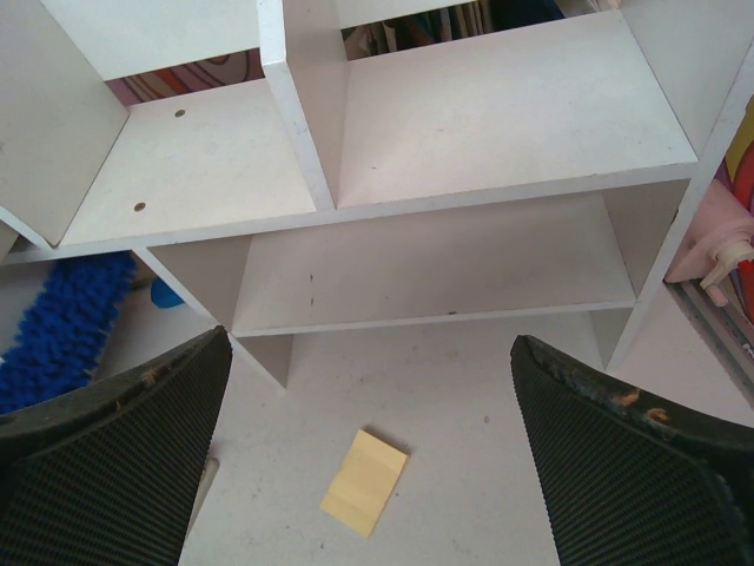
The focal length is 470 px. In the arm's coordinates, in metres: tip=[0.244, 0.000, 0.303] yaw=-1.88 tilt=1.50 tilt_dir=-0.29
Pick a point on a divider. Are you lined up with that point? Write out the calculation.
Divider: pixel (302, 50)
Going straight down, the gripper lands at: (454, 512)
Offset right in the picture ~ -0.029 m
Offset up in the picture ~ 0.139 m
Picture right, in the arm's axes = (cos(yaw), sin(yaw)) = (cos(-1.88), sin(-1.88)) = (-0.304, -0.953)
Picture up, in the arm's axes = (-sin(yaw), cos(yaw)) = (0.953, -0.304)
Move = offset right * picture right + offset up * picture up = -0.029 * (-0.304, -0.953) + 0.139 * (0.953, -0.304) = (0.141, -0.015) m
Target = tip + move = (0.244, 0.000) + (0.141, -0.015) = (0.385, -0.015) m
Length of the move = sqrt(0.141**2 + (-0.015)**2) = 0.142 m
Lined up (within 0.02 m)? 0.142 >= 0.02, so no
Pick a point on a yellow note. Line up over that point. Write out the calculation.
Yellow note: pixel (357, 495)
Going straight down, the gripper lands at: (454, 512)
Offset right in the picture ~ -0.084 m
Offset up in the picture ~ 0.015 m
Picture right, in the arm's axes = (cos(yaw), sin(yaw)) = (cos(-1.88), sin(-1.88)) = (-0.304, -0.953)
Picture up, in the arm's axes = (-sin(yaw), cos(yaw)) = (0.953, -0.304)
Move = offset right * picture right + offset up * picture up = -0.084 * (-0.304, -0.953) + 0.015 * (0.953, -0.304) = (0.040, 0.075) m
Target = tip + move = (0.244, 0.000) + (0.040, 0.075) = (0.284, 0.075) m
Length of the move = sqrt(0.040**2 + 0.075**2) = 0.085 m
Lined up before moving (within 0.02 m)? 0.085 >= 0.02, so no
